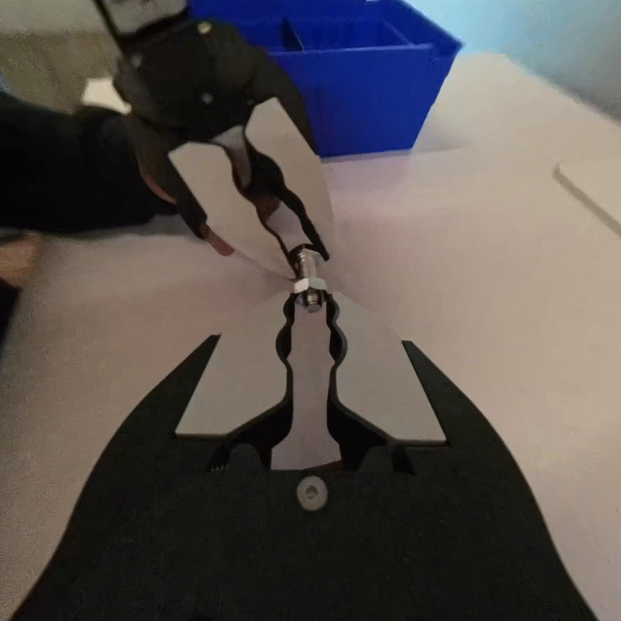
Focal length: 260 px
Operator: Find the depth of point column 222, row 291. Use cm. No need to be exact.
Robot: 22 cm.
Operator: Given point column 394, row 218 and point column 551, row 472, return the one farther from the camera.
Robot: Point column 394, row 218.
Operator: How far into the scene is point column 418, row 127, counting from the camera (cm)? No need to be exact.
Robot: 31 cm.
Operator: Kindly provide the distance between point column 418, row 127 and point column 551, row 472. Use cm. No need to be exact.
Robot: 35 cm.
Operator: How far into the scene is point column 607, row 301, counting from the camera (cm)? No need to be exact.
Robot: 22 cm.
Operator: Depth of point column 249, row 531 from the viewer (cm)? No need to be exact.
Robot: 4 cm.
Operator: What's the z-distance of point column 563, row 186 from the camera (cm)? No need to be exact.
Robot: 30 cm.
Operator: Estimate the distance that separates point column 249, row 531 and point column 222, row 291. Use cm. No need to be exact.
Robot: 20 cm.
